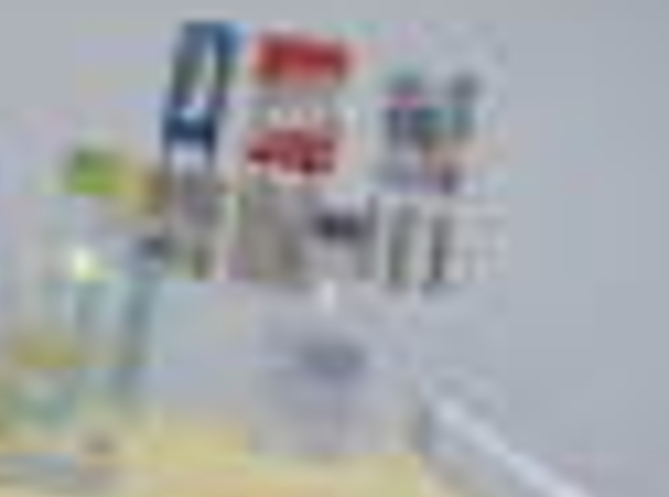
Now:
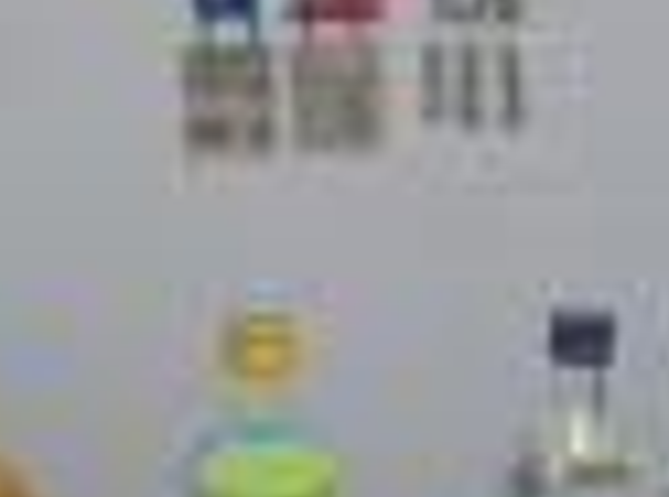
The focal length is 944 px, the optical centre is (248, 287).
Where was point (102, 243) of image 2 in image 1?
hidden
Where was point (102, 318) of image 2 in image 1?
hidden
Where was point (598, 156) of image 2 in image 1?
[511, 331]
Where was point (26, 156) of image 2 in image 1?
out of view
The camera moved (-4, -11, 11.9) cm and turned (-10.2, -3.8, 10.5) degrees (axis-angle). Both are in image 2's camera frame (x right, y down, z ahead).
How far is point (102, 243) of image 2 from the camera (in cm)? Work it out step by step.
In image 1: hidden, so can't triangulate
Depth by eye ~ 196.1 cm
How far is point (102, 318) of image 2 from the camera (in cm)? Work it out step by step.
In image 1: hidden, so can't triangulate
Depth by eye ~ 199.4 cm
